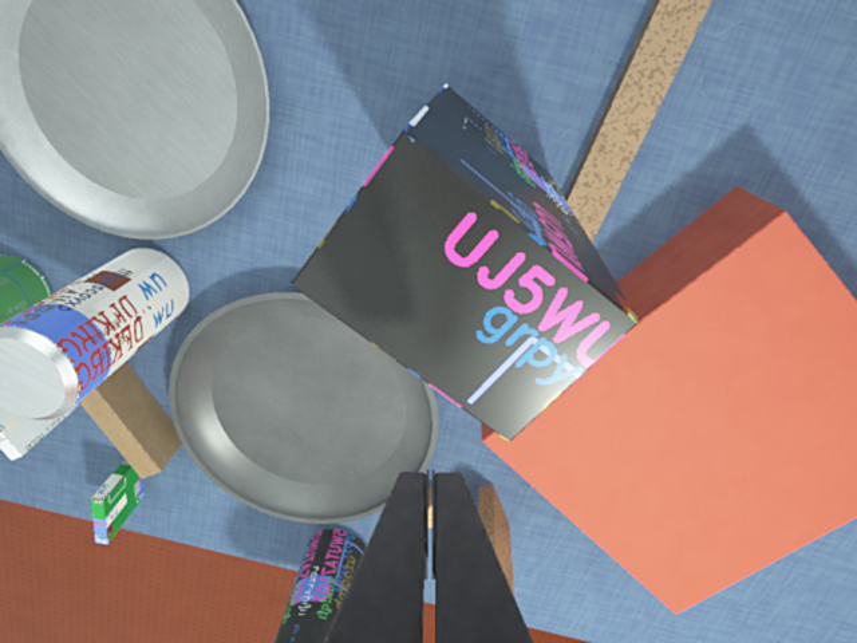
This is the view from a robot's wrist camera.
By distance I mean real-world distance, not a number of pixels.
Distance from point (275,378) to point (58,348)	16.2 centimeters
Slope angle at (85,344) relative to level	90 degrees
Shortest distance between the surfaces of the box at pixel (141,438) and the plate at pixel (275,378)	1.2 centimeters
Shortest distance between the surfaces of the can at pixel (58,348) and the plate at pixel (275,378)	1.5 centimeters
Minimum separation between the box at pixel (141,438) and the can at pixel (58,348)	3.7 centimeters
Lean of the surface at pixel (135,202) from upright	76 degrees
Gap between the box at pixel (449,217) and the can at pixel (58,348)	16.4 centimeters
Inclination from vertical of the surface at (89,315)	0 degrees
